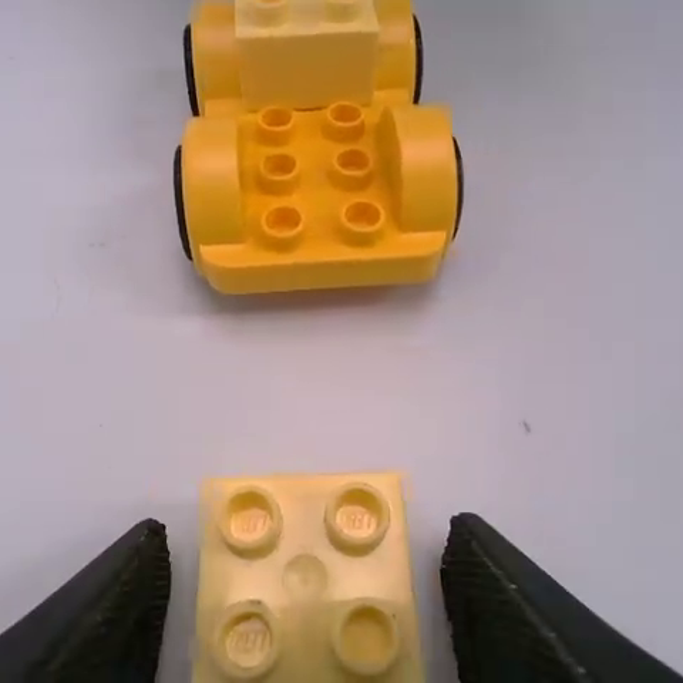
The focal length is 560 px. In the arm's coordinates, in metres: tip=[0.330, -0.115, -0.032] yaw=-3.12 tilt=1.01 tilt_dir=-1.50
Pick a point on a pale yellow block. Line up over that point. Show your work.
Pale yellow block: pixel (306, 576)
Going straight down, the gripper lands at: (308, 548)
Gap right in the image ≈ 0.001 m
Gap up in the image ≈ -0.007 m
Image right, in the arm's axes = (cos(yaw), sin(yaw)) = (cos(-3.12), sin(-3.12)) = (-1.000, -0.022)
Image up, in the arm's axes = (-sin(yaw), cos(yaw)) = (0.022, -1.000)
Move = gap right × image right + gap up × image up = 0.001 × (-1.000, -0.022) + (-0.007) × (0.022, -1.000) = (-0.001, 0.007) m
New position = tip + move = (0.330, -0.115) + (-0.001, 0.007) = (0.329, -0.108) m
Distance to move = √((-0.001)² + 0.007²) = 0.007 m
Already lined up (within 0.02 m)? 0.007 < 0.02, so yes
